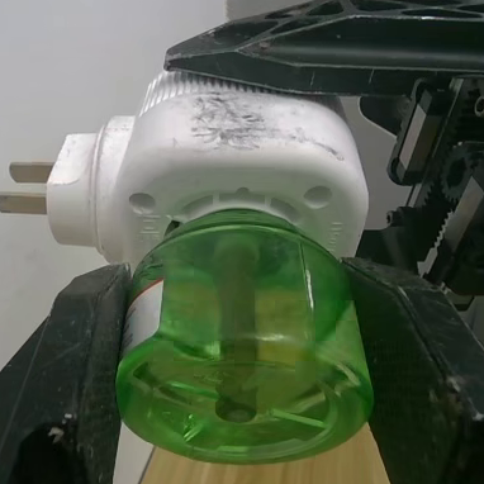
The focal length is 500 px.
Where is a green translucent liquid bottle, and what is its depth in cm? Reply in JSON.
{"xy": [243, 342], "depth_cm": 6.9}
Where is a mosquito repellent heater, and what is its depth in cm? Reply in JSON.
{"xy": [233, 152], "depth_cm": 8.5}
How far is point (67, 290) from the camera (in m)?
0.080
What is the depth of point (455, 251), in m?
0.110
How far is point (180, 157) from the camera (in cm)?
8.6
